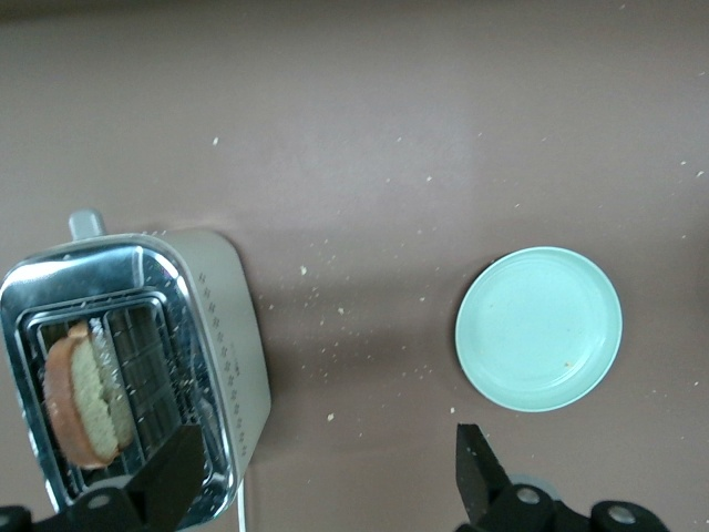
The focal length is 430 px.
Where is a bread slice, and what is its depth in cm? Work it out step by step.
Pixel: (82, 421)
Opposite edges: (52, 347), (113, 459)
Apparent size = sqrt((113 - 52)^2 + (459 - 347)^2) = 128 px
True size ≈ 9.7 cm
Distance from the camera = focal length * true size / apparent size = 430 * 9.7 / 128 = 32.6 cm
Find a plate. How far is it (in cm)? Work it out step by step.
Pixel: (540, 318)
Opposite edges: (455, 329), (620, 329)
Apparent size = 620 - 455 = 165 px
True size ≈ 19.9 cm
Distance from the camera = focal length * true size / apparent size = 430 * 19.9 / 165 = 51.9 cm
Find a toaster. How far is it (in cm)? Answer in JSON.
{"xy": [166, 296], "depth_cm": 32.5}
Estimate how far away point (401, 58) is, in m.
0.483
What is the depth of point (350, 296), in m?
0.515
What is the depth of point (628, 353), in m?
0.534
